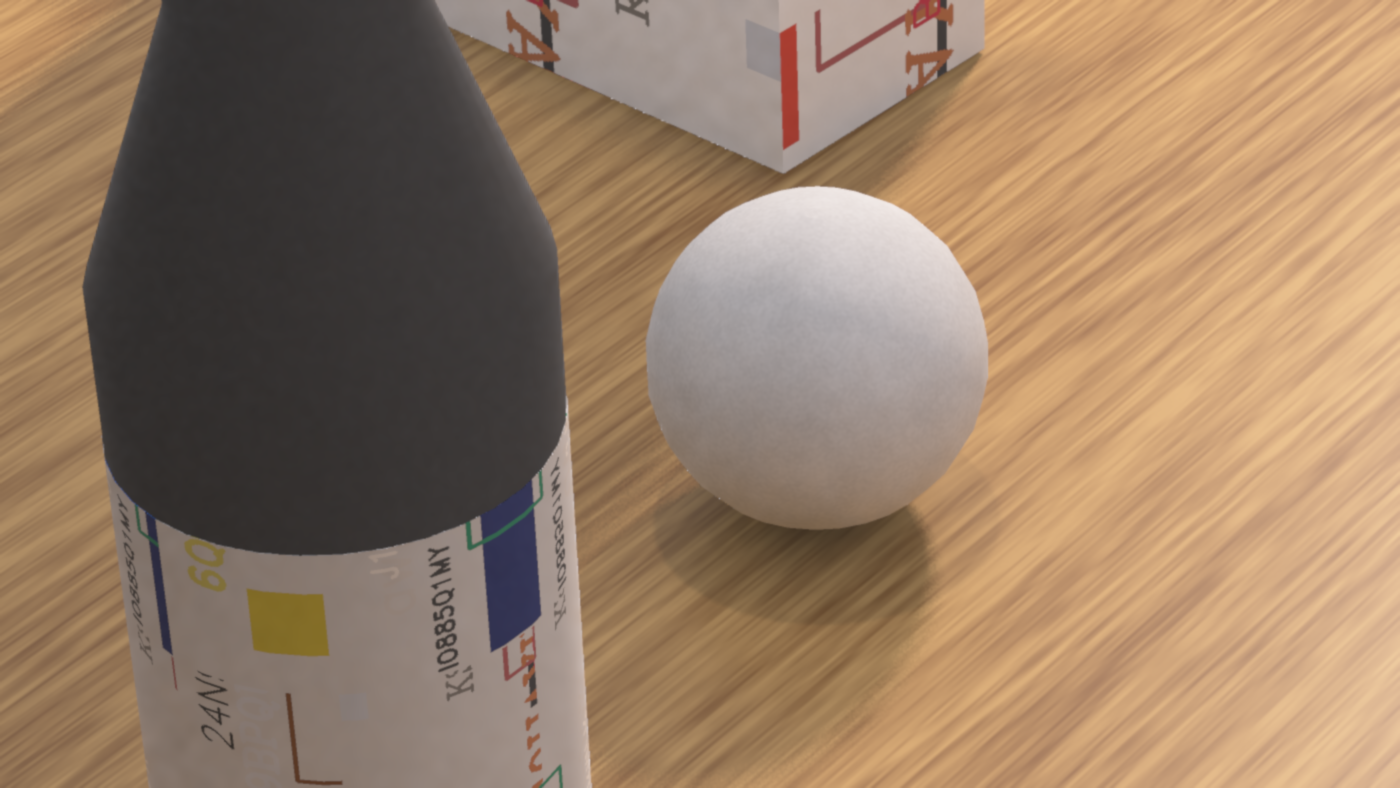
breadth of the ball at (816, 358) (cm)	6
